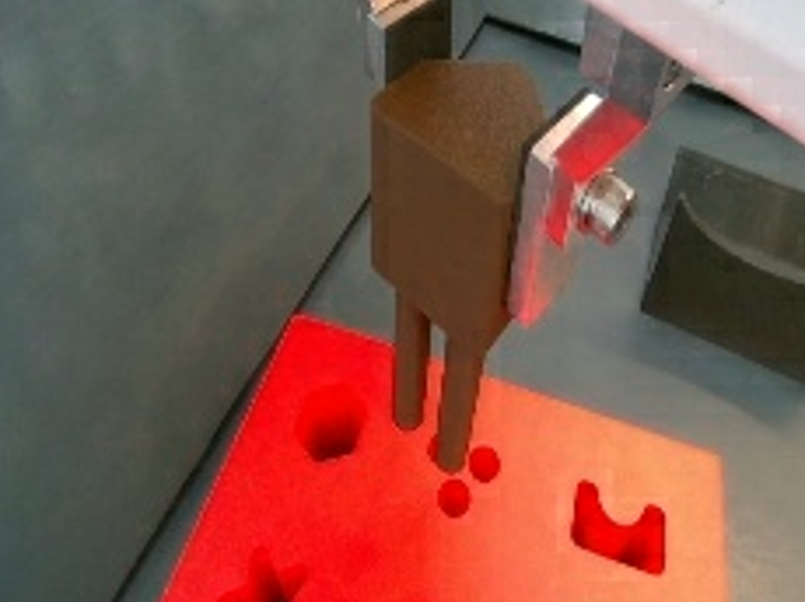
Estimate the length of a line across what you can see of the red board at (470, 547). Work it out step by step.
Real span ≈ 24.0 cm
Edges: (187, 547), (722, 547)
Apparent span = 722 - 187 = 535 px
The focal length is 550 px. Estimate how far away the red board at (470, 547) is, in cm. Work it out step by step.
Distance = focal length · real span / apparent span = 550 · 24.0 / 535 = 24.7 cm
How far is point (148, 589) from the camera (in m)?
0.278
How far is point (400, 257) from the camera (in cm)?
13.8
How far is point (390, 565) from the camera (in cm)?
24.0
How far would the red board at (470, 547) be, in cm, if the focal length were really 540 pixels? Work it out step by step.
Distance = focal length · real span / apparent span = 540 · 24.0 / 535 = 24.2 cm
